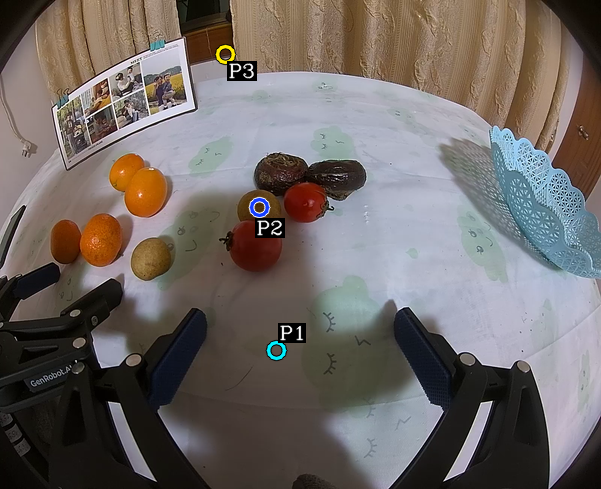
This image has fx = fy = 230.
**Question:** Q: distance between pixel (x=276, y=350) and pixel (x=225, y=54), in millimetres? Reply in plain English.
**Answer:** As the crow flies, pixel (x=276, y=350) to pixel (x=225, y=54) is 783 mm.

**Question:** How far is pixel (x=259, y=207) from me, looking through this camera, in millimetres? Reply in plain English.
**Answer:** From where the picture was taken, pixel (x=259, y=207) is about 135 mm away.

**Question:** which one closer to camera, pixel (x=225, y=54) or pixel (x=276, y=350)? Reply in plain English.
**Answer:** Between pixel (x=225, y=54) and pixel (x=276, y=350), the one that comes first in depth is pixel (x=276, y=350).

